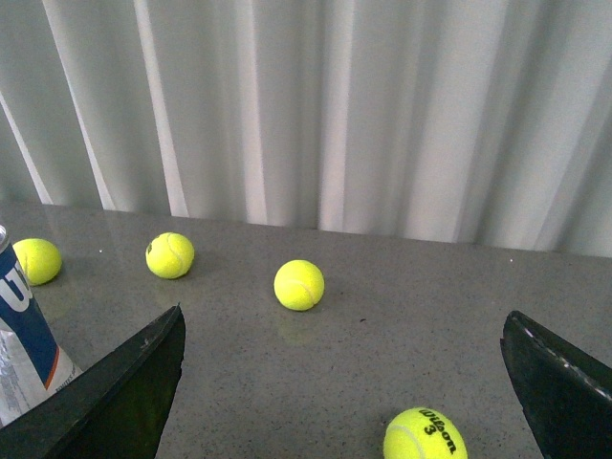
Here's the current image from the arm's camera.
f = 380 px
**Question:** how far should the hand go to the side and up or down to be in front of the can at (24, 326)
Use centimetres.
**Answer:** 21 cm left and 12 cm down, roughly.

